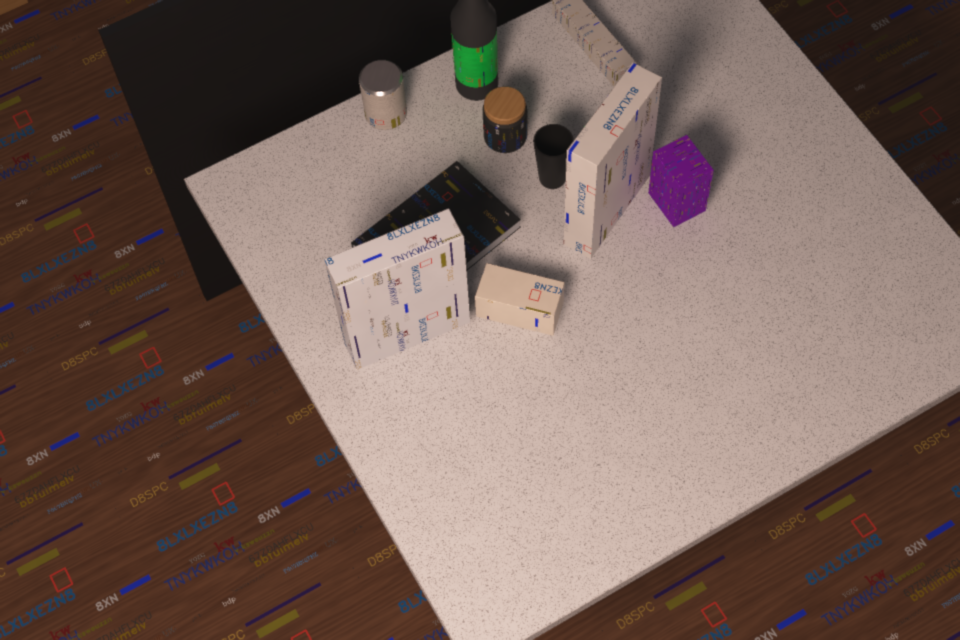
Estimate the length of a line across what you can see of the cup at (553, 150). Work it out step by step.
Actual size ≈ 11.0 cm
Endpoints: (553, 124), (553, 188)
Size in the image = 188 − 124 = 64 px
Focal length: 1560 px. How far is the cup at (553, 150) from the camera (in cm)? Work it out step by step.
Distance = focal length × actual size / size in the image = 1560 × 11.0 / 64 = 268.1 cm
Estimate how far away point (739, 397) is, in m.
2.45
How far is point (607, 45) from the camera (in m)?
2.72
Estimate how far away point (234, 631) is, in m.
3.18
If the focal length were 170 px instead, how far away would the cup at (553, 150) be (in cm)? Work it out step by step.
Distance = focal length × actual size / size in the image = 170 × 11.0 / 64 = 29.2 cm
